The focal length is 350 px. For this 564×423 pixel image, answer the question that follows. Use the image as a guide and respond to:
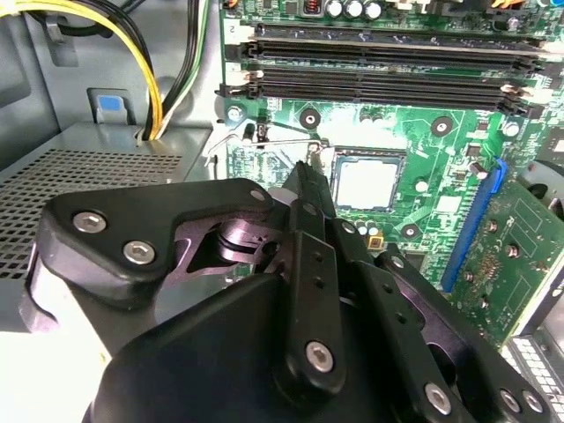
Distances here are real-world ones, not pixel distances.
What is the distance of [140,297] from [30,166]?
141 millimetres

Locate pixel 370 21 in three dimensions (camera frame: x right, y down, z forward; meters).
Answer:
(0.044, -0.092, 0.170)

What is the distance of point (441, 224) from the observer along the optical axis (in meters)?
0.236

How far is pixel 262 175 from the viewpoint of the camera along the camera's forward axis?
0.731 ft

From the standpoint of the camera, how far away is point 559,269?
0.529ft

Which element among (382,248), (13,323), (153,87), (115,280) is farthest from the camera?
(382,248)

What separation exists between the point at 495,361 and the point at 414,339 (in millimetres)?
30

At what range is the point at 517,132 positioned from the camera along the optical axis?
0.197 metres

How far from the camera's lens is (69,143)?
19.0cm

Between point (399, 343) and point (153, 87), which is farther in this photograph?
point (153, 87)

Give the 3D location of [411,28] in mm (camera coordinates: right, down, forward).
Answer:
(65, -89, 172)

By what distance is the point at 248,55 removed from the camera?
16.9cm

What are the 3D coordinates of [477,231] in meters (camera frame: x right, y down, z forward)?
(0.125, 0.015, 0.221)

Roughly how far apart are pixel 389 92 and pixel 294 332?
15.7 centimetres

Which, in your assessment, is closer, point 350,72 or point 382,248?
point 350,72

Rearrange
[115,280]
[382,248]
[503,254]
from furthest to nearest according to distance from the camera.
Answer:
1. [382,248]
2. [503,254]
3. [115,280]

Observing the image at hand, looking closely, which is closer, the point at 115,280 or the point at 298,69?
the point at 115,280

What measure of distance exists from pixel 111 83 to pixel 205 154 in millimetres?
70

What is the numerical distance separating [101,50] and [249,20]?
0.088 meters

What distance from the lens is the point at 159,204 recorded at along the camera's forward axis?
0.289 feet

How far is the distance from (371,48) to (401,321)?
0.137m

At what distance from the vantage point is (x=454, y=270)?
245mm

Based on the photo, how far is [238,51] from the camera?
0.538ft
